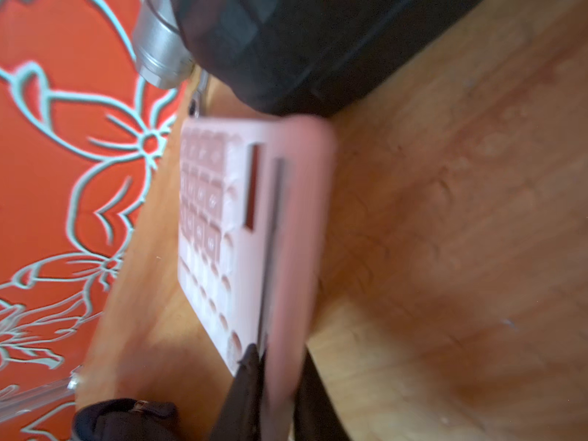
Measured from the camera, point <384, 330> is 10cm away.
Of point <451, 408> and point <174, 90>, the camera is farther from point <174, 90>.
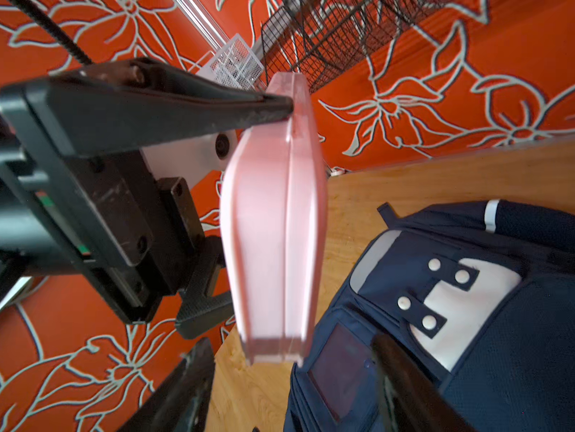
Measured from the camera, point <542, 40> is 30cm away.
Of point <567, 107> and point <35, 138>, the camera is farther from point <567, 107>.
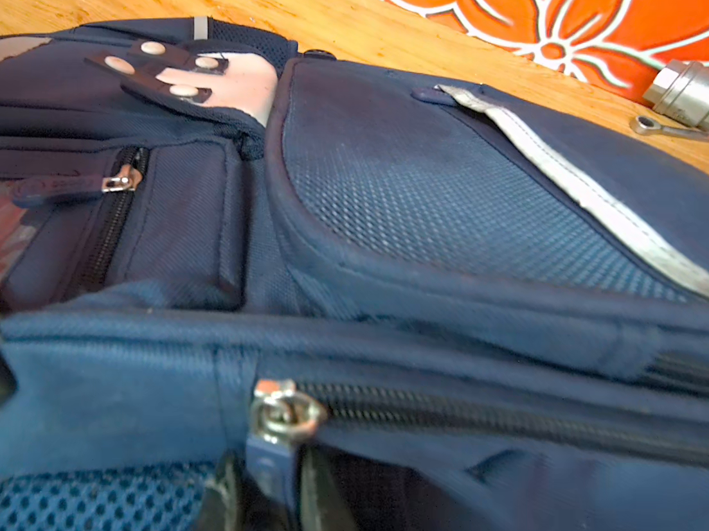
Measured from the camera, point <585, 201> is 14cm away.
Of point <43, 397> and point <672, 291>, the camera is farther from point <672, 291>.
